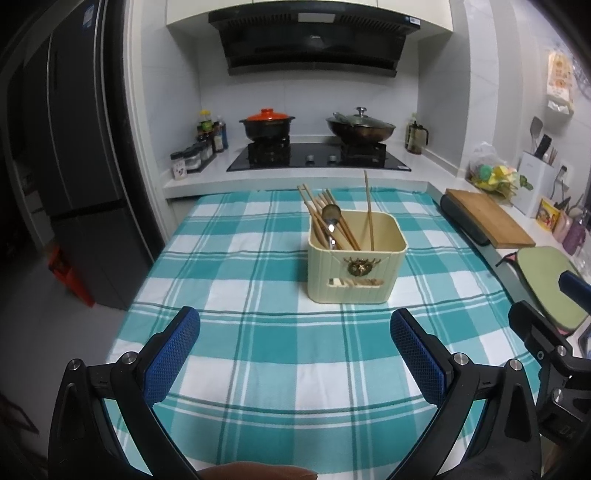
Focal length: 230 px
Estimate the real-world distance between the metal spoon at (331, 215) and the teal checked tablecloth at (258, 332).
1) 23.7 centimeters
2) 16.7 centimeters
1)
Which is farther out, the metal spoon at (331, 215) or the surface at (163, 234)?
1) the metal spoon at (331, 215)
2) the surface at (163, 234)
2)
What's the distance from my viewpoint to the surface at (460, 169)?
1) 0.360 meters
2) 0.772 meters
2)
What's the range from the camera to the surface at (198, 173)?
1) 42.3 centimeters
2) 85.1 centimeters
2)
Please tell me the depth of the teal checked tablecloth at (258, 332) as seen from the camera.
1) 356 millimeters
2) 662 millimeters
1)
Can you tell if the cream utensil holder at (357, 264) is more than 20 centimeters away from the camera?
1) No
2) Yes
2)
